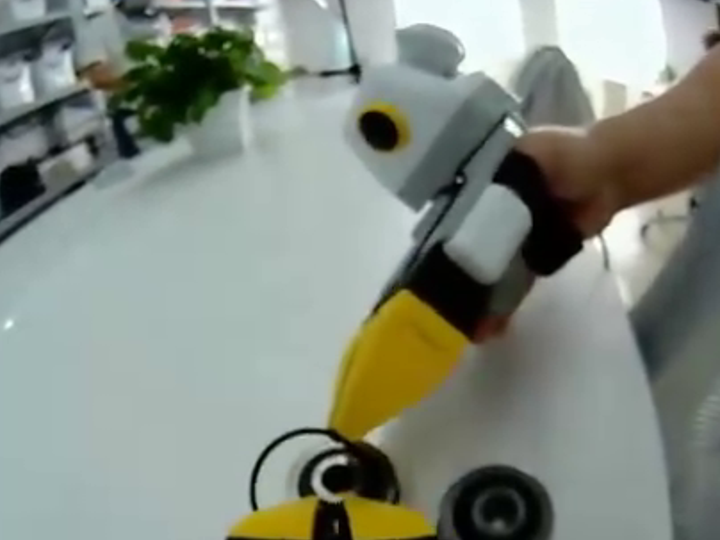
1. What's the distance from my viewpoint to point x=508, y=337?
It's 7.8in away.
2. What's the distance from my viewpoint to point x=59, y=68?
It's 56.5in away.
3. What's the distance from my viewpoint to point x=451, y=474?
It's 5.3in away.
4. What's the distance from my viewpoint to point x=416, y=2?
It's 159.0in away.
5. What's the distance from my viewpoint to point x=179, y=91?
It's 23.7in away.
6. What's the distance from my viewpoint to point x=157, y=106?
It's 24.0in away.
